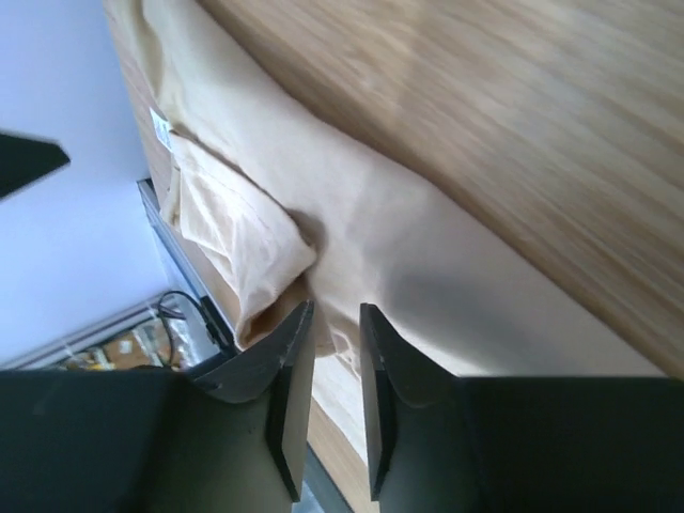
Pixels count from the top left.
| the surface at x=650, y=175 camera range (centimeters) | 7.7 |
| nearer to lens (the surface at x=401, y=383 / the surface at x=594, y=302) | surface at x=401, y=383 |
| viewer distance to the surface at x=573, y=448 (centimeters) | 3.1 |
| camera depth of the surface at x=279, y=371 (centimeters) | 8.1 |
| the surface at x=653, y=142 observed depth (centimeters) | 7.4 |
